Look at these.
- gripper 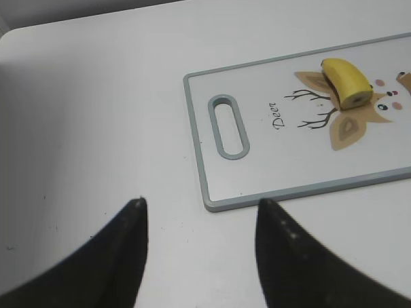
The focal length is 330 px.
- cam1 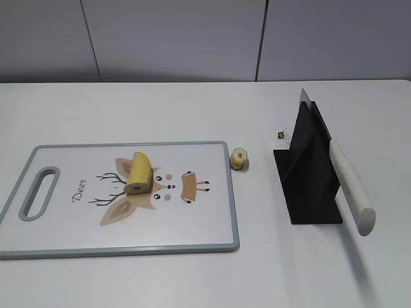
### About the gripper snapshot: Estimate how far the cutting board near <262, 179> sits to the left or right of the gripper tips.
Right: 70 mm

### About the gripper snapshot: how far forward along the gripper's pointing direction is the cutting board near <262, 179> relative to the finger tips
230 mm

